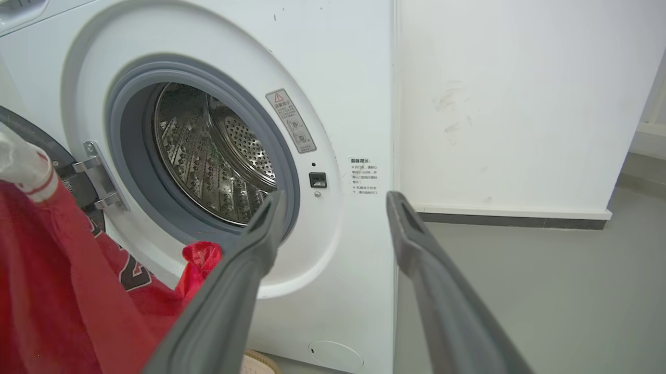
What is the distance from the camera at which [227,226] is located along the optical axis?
0.539 metres

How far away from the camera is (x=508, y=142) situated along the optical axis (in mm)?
781

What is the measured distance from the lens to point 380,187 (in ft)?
0.989

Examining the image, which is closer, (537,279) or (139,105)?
(139,105)

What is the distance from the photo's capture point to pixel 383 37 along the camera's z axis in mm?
230

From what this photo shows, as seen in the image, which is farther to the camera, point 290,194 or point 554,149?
point 554,149

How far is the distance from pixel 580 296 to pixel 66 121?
1179mm

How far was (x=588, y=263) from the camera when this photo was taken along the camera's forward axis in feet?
2.356

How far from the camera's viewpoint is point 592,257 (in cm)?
73.1

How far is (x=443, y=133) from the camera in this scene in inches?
32.72

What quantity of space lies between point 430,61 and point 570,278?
73.4cm

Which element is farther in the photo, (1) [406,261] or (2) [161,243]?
(2) [161,243]

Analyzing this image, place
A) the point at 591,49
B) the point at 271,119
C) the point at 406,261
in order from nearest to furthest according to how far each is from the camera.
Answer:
the point at 406,261 < the point at 271,119 < the point at 591,49

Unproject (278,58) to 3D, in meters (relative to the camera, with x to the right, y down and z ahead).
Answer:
(-0.055, -0.130, 0.262)

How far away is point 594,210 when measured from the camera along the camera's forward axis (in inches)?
31.14

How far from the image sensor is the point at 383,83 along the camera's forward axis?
0.247m

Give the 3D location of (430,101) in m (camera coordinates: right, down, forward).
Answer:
(0.310, -0.261, 0.798)

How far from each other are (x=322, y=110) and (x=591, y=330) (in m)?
0.794

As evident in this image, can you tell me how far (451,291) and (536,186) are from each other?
98.0cm

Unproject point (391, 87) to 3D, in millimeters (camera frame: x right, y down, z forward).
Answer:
(58, -94, 248)

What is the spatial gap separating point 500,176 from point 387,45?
0.792 m

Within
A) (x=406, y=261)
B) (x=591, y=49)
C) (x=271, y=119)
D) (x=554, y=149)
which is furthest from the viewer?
(x=554, y=149)

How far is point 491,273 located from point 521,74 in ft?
1.884
